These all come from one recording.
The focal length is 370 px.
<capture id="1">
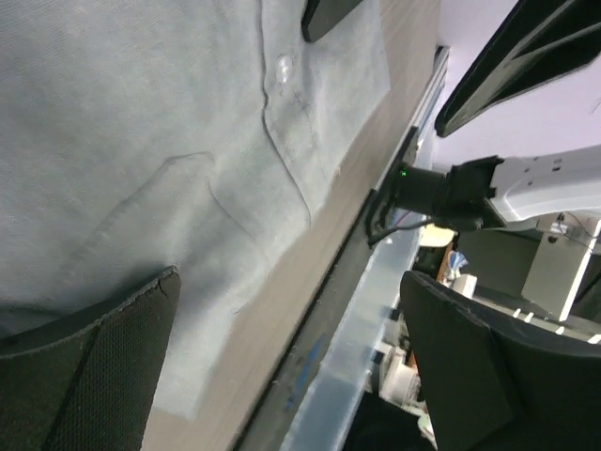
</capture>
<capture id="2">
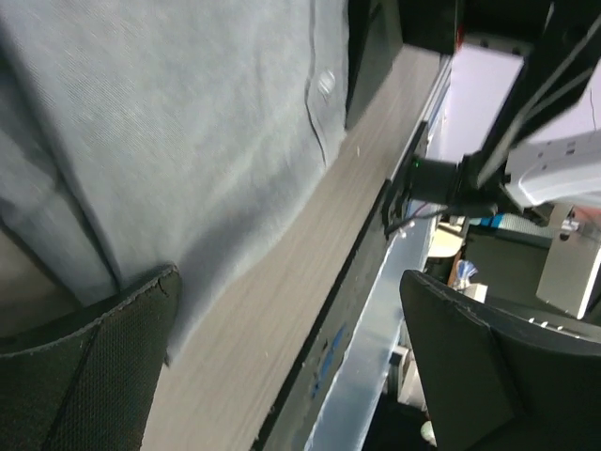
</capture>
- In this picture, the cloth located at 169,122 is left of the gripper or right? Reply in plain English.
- The answer is left.
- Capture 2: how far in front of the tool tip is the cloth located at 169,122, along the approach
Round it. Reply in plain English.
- The cloth located at 169,122: 0.03 m.
